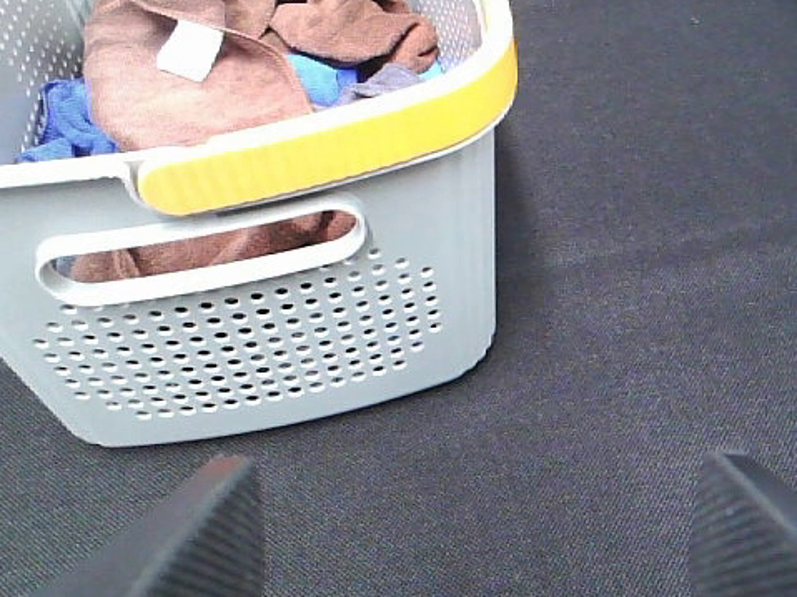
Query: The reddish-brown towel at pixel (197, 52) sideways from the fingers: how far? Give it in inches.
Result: 5.9 in left
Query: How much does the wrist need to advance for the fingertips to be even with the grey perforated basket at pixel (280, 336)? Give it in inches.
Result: 9.3 in
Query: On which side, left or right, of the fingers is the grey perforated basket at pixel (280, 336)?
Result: left
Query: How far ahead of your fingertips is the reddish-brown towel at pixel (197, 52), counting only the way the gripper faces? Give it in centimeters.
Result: 38.4 cm
